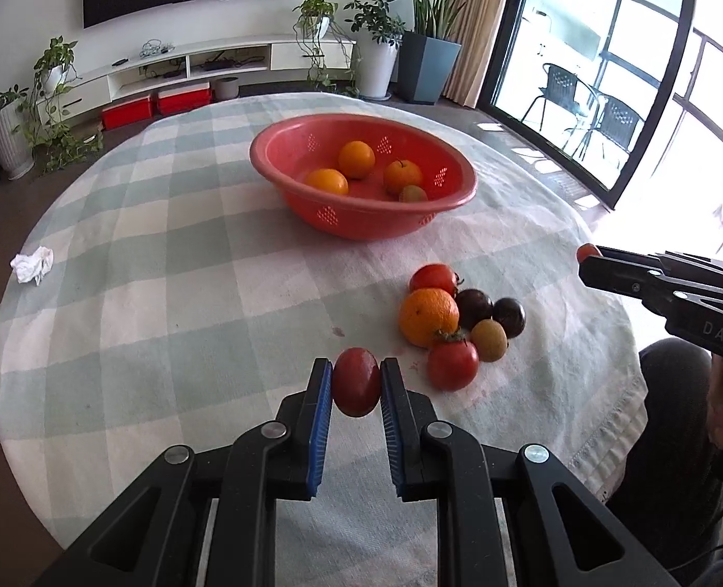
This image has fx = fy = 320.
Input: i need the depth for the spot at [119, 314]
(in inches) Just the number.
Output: 7.3
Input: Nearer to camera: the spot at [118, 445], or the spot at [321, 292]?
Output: spot at [118, 445]
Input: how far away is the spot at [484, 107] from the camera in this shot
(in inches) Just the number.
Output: 98.4
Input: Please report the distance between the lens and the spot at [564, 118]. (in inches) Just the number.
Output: 78.5
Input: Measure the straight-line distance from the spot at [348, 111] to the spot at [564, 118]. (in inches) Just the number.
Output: 101.9
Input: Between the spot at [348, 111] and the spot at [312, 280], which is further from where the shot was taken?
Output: spot at [348, 111]
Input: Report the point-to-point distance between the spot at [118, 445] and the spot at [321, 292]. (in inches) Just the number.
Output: 7.0
